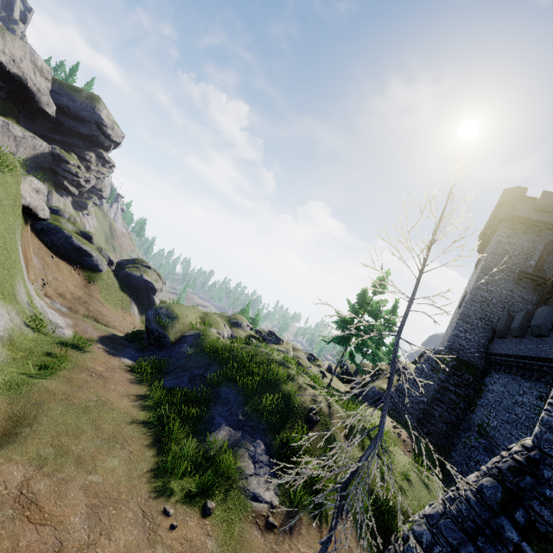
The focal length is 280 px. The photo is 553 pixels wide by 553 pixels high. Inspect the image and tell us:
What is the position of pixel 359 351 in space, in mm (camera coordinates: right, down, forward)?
(7475, 6770, 25047)

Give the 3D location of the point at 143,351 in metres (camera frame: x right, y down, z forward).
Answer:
(-8.18, 4.61, 17.06)

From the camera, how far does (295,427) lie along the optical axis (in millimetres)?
10312

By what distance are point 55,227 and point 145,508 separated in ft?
90.5

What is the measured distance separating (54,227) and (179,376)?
2189 cm

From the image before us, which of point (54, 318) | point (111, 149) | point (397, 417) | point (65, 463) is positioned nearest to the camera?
point (65, 463)

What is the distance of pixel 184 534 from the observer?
6.10 m

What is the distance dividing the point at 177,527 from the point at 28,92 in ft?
225

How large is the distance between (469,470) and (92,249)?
1391 inches

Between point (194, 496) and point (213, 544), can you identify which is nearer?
point (213, 544)

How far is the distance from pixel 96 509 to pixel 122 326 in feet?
64.8

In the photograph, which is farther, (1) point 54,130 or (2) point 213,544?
(1) point 54,130

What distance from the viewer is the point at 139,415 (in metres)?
9.90

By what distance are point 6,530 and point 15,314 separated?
32.6 ft

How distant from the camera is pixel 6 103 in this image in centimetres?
4878

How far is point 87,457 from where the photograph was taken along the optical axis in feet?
23.2

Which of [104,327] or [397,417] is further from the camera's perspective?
[397,417]

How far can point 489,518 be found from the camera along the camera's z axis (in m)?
7.35

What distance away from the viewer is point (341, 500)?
17.3 ft

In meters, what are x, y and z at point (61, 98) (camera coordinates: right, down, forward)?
(-43.61, -36.06, 56.16)

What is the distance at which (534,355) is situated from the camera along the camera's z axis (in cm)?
1647

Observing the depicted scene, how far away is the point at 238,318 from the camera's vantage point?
1099 inches

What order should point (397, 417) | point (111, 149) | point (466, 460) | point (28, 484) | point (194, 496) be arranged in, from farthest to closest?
1. point (111, 149)
2. point (397, 417)
3. point (466, 460)
4. point (194, 496)
5. point (28, 484)
